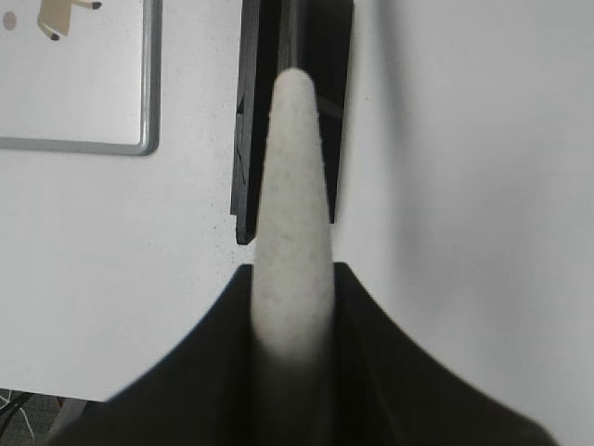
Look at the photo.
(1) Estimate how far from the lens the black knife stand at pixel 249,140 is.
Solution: 0.207 metres
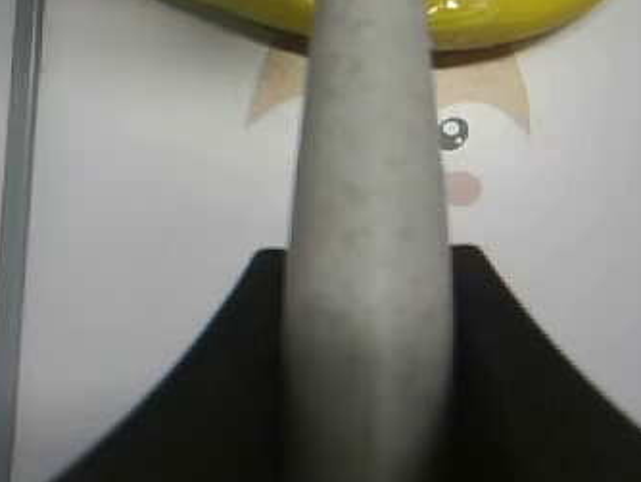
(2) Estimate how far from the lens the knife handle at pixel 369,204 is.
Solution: 0.093 metres
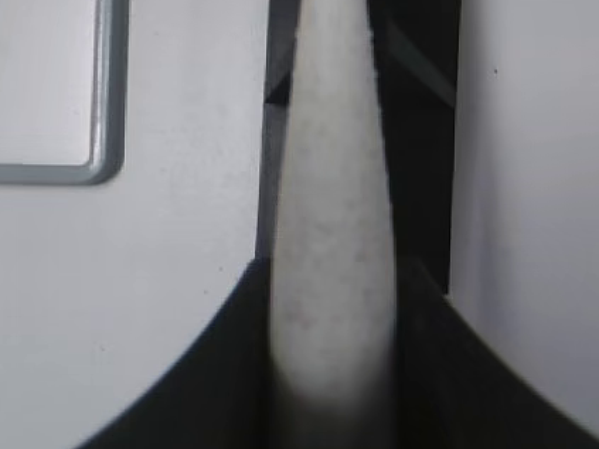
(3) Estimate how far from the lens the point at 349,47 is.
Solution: 0.112 metres
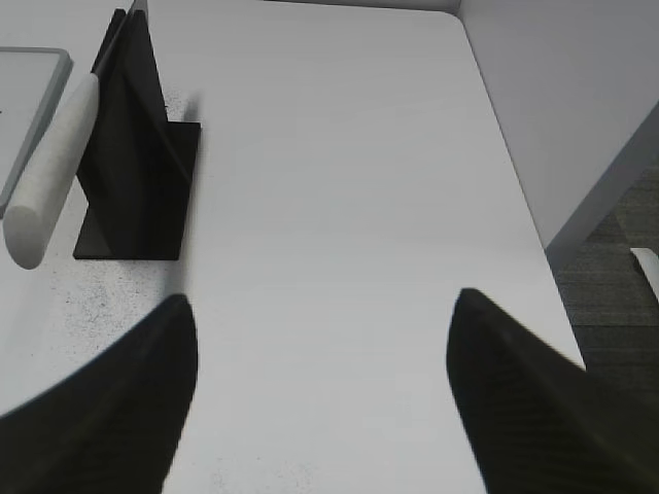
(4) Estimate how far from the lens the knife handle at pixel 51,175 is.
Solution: 0.250 metres
